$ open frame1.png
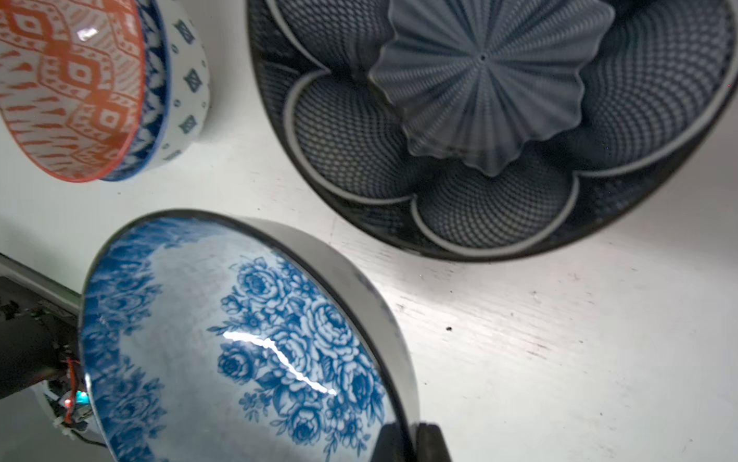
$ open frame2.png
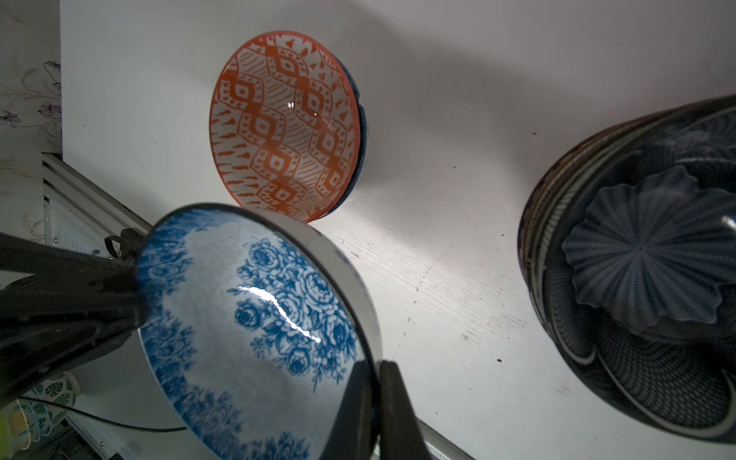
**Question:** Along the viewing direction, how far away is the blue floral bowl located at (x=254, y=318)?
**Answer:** 13.8 cm

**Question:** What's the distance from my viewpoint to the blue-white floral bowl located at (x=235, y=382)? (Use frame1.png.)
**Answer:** 14.2 cm

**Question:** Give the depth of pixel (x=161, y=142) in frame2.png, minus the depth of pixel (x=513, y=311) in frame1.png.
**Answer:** 12.3 cm

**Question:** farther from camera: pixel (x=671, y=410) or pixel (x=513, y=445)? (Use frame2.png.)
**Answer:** Pixel (x=513, y=445)

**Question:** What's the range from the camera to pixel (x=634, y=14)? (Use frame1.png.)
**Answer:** 8.7 cm

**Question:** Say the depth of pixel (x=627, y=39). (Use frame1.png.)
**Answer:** 8.9 cm

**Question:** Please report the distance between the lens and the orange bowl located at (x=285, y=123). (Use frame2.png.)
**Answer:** 21.7 cm

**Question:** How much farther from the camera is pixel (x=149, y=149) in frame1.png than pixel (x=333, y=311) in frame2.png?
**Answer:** 7.3 cm

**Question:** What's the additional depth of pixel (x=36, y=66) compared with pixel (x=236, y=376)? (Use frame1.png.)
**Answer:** 8.7 cm

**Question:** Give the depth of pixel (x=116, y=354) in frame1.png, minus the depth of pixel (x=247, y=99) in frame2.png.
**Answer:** -7.1 cm

